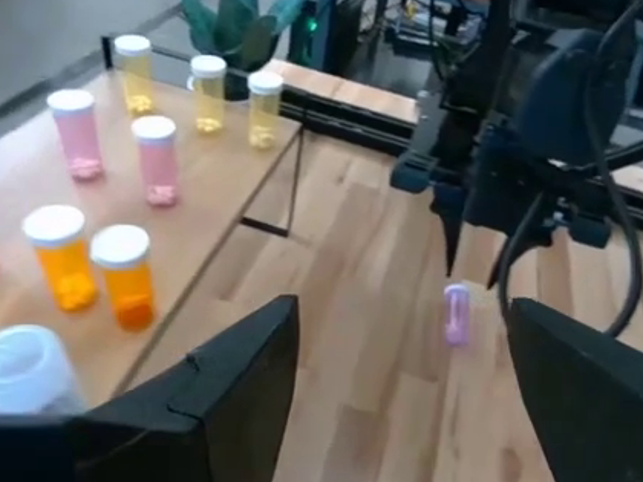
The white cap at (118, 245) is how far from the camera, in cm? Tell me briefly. Depth: 25.0cm.
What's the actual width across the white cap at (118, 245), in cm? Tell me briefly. 2.8cm or so.
